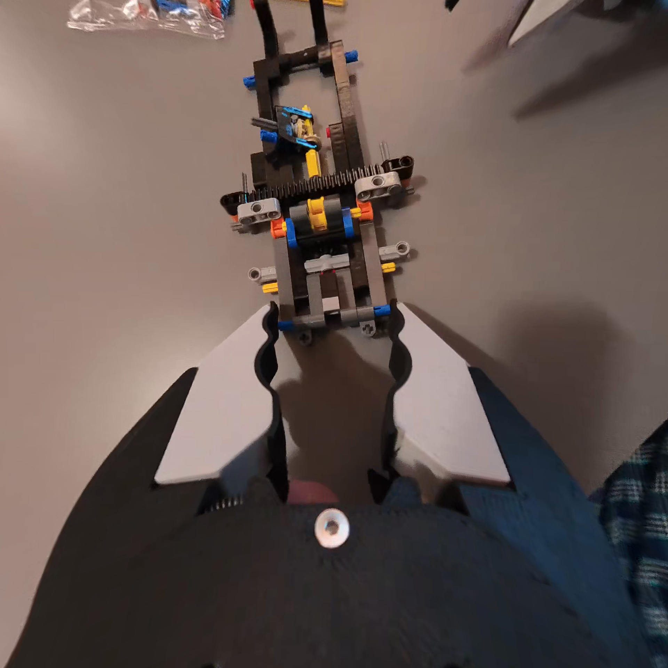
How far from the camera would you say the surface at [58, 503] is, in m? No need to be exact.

0.15 m.

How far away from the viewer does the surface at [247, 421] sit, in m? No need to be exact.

Roughly 0.07 m from the viewpoint.

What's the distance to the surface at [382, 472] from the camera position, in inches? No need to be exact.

Depth: 6 in.

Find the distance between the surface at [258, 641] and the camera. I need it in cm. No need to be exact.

Roughly 4 cm from the viewpoint.

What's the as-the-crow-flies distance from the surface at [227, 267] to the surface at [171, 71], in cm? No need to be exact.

I get 14 cm.

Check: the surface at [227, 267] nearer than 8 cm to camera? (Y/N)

N

